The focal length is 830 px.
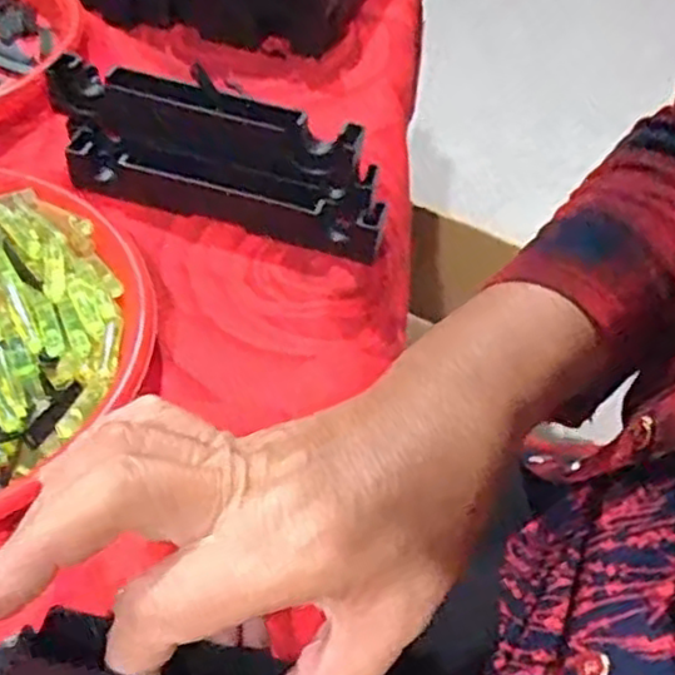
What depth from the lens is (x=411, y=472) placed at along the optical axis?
0.249m

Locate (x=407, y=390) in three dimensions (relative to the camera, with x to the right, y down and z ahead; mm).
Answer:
(23, 18, 285)

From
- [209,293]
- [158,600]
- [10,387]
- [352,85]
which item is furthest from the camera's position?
[352,85]

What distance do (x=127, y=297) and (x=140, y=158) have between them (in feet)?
0.341

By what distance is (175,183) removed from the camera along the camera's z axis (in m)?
0.493

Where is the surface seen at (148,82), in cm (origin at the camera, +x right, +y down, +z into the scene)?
(-11.3, -15.1, 49.7)

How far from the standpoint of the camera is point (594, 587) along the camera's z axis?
319 mm

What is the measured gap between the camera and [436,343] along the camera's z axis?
307mm

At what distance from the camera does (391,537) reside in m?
0.239

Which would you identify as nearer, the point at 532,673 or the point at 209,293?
the point at 532,673

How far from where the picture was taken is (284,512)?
0.757 feet

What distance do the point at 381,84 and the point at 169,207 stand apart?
21.9cm

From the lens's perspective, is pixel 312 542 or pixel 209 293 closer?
pixel 312 542

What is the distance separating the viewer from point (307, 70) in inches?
25.28

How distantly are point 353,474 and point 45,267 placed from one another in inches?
10.33

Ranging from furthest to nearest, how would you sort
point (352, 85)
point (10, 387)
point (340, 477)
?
point (352, 85), point (10, 387), point (340, 477)

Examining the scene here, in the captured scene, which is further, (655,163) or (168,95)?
(168,95)

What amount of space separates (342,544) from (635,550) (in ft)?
0.456

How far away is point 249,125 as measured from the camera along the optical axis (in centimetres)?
48.9

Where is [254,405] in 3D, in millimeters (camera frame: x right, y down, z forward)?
(-43, 35, 425)

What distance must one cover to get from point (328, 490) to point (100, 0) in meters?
0.518

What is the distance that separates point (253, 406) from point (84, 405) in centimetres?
8.7

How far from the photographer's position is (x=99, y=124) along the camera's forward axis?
0.496 meters
